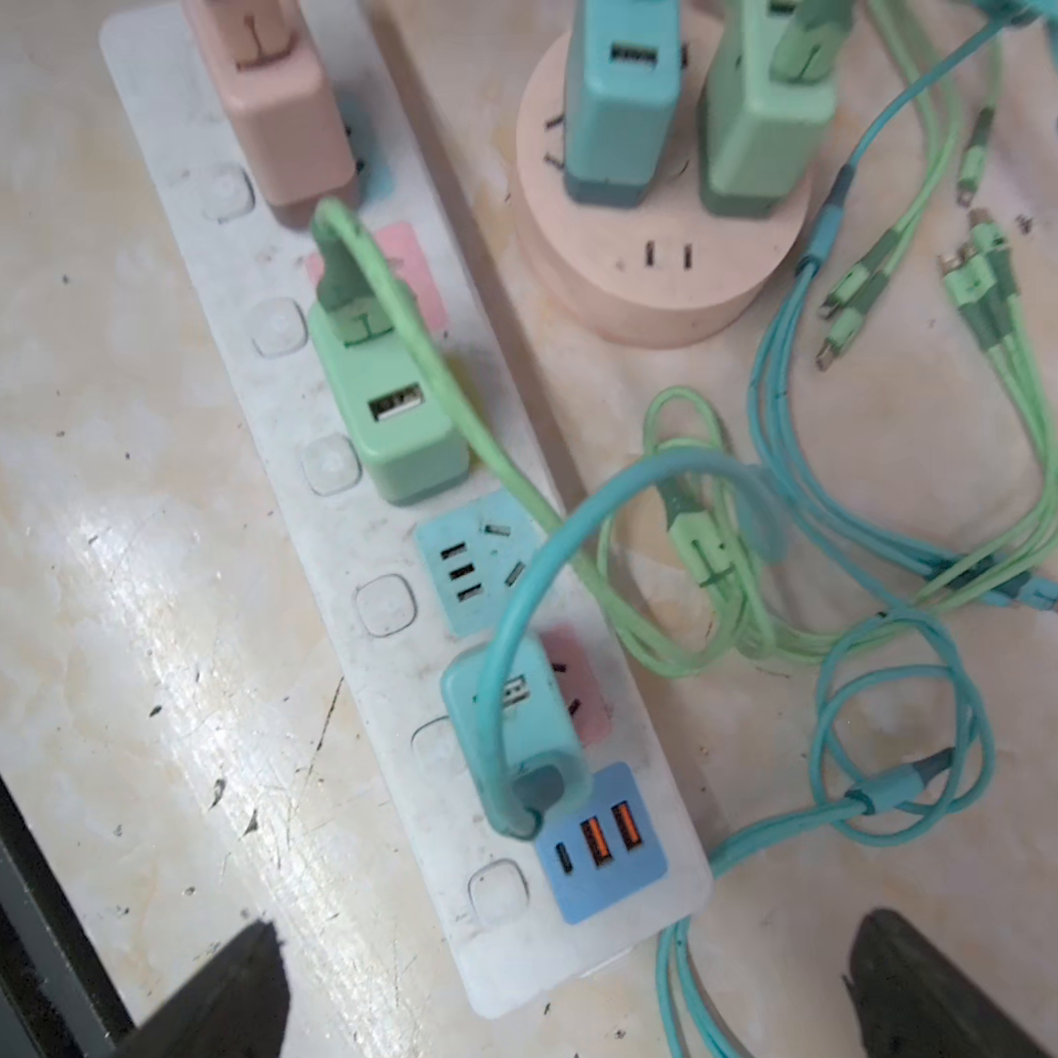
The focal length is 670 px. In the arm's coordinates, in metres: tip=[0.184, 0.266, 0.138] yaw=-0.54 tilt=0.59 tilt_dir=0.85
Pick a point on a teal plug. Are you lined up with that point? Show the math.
Teal plug: pixel (606, 160)
Spot straight below the gripper: (512, 776)
Offset right in the image ≈ 0.022 m
Offset up in the image ≈ 0.171 m
Image right, in the arm's axes = (cos(yaw), sin(yaw)) = (cos(-0.54), sin(-0.54)) = (0.858, -0.514)
Image up, in the arm's axes = (-sin(yaw), cos(yaw)) = (0.514, 0.858)
Move = offset right * image right + offset up * image up = 0.022 * (0.858, -0.514) + 0.171 * (0.514, 0.858) = (0.107, 0.135) m
Goal = tip + move = (0.184, 0.266) + (0.107, 0.135) = (0.291, 0.401) m
Distance to move = sqrt(0.107^2 + 0.135^2) = 0.172 m
Lined up (within 0.02 m)? 0.172 >= 0.02, so no
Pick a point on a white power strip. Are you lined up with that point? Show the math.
White power strip: pixel (499, 883)
Spot straight below the gripper: (512, 776)
Offset right in the image ≈ -0.005 m
Offset up in the image ≈ -0.023 m
Image right, in the arm's axes = (cos(yaw), sin(yaw)) = (cos(-0.54), sin(-0.54)) = (0.858, -0.514)
Image up, in the arm's axes = (-sin(yaw), cos(yaw)) = (0.514, 0.858)
Move = offset right * image right + offset up * image up = -0.005 * (0.858, -0.514) + (-0.023) * (0.514, 0.858) = (-0.016, -0.017) m
Goal = tip + move = (0.184, 0.266) + (-0.016, -0.017) = (0.168, 0.249) m
Distance to move = sqrt((-0.016)^2 + (-0.017)^2) = 0.023 m
Lined up (within 0.02 m)? 0.023 >= 0.02, so no
